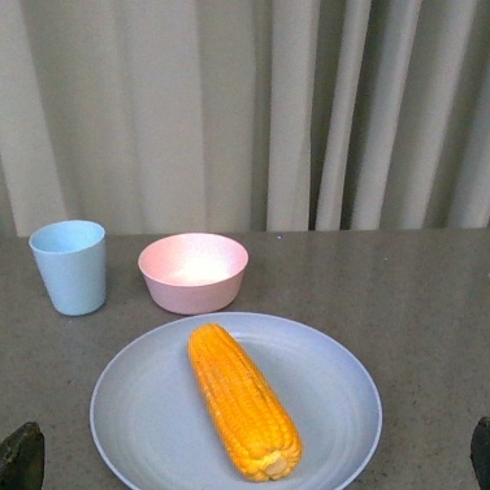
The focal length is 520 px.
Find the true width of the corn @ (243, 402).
~0.05 metres
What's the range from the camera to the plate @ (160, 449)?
~0.39 metres
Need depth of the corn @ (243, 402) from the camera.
~0.37 metres
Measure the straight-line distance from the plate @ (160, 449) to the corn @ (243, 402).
~0.07 metres
